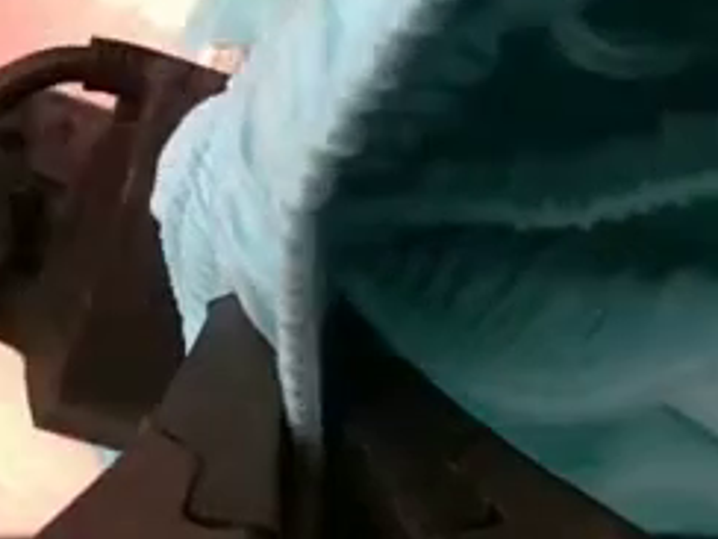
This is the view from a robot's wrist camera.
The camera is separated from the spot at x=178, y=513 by 61mm.
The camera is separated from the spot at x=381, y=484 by 70mm.
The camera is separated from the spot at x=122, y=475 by 65mm.
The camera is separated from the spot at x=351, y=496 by 78mm.
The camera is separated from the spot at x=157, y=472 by 66mm.
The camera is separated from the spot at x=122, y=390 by 180mm.
